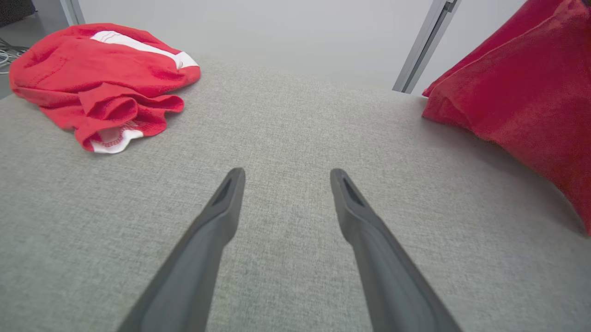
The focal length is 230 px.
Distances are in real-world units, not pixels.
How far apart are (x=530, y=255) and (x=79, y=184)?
1.103ft

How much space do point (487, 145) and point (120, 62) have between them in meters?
0.417

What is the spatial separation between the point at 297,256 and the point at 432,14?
665mm

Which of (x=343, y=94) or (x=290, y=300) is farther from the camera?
(x=343, y=94)

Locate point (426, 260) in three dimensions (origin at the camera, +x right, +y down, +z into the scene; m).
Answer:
(0.088, 0.068, 0.148)

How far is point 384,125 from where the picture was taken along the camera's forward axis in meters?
0.261

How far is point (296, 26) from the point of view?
59.3 cm

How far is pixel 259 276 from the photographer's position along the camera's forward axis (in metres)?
0.130

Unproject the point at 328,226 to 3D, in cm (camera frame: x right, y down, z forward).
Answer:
(2.4, 4.7, 15.6)

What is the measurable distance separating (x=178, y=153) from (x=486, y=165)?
30.1cm

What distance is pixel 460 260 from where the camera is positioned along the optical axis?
0.151 metres

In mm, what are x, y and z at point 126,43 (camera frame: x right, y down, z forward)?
(-206, -142, 267)

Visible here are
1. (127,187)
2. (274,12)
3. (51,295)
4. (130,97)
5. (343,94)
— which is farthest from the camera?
(274,12)

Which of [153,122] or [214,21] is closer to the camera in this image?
[153,122]

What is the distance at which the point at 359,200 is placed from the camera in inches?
3.32

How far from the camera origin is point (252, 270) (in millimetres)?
132

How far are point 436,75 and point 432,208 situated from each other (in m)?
0.608

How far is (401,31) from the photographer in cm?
56.5

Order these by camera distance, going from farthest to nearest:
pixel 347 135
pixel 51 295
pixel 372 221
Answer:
pixel 347 135 > pixel 51 295 > pixel 372 221

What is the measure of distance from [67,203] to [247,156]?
126 mm

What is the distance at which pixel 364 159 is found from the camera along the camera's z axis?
0.687ft

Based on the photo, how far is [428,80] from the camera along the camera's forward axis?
642mm
